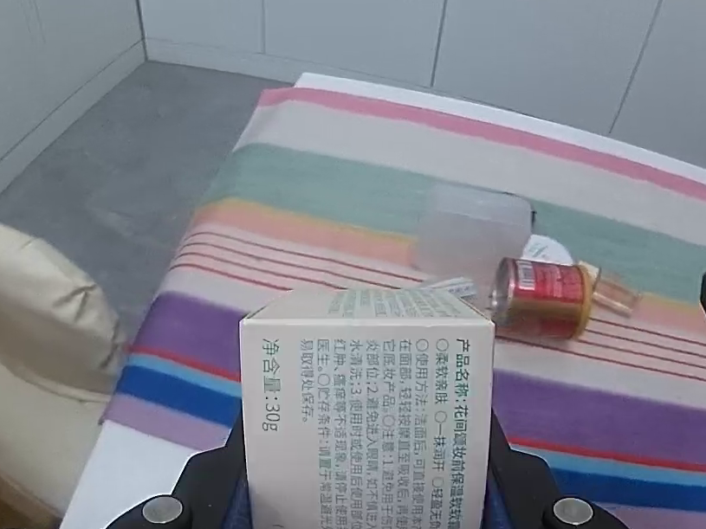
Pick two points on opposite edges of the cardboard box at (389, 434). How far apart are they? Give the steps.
Actual span ≈ 4.1 cm
Endpoints: (245, 434), (489, 434)
Apparent span = 489 − 245 = 244 px
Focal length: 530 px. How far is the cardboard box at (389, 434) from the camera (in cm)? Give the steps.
Distance = focal length × actual span / apparent span = 530 × 4.1 / 244 = 8.9 cm
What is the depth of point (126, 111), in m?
1.309
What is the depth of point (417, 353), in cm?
8.5
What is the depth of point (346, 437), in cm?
8.5
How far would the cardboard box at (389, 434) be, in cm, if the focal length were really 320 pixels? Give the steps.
Distance = focal length × actual span / apparent span = 320 × 4.1 / 244 = 5.4 cm
